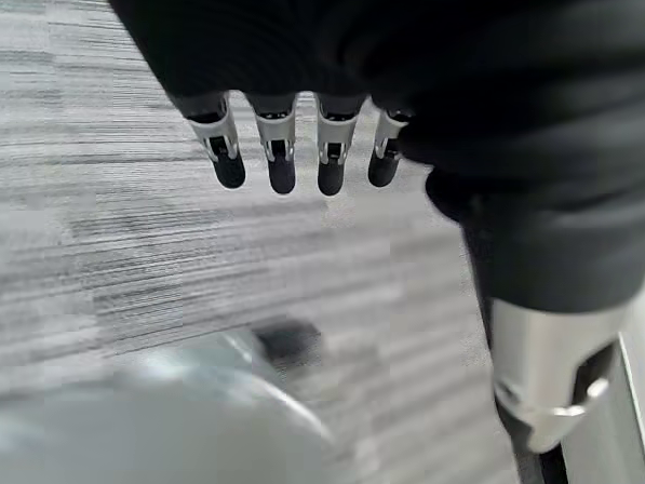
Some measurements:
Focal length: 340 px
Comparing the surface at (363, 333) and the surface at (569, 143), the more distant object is the surface at (363, 333).
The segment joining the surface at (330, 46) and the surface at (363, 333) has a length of 67.8 centimeters.
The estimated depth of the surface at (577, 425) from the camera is 75.9 centimeters.
